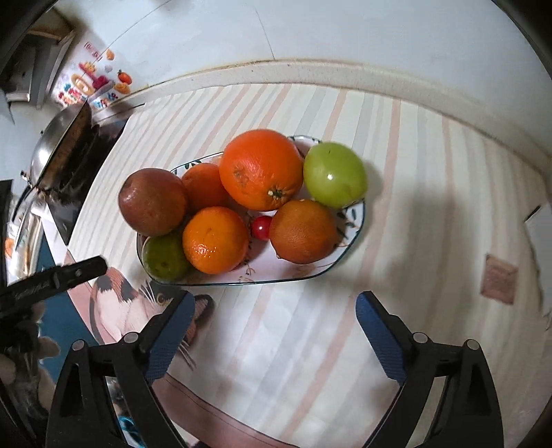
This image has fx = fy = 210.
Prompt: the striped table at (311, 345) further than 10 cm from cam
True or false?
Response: true

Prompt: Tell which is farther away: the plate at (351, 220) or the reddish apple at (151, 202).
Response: I think the plate.

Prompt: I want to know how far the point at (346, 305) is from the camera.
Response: Close to 18.5 cm.

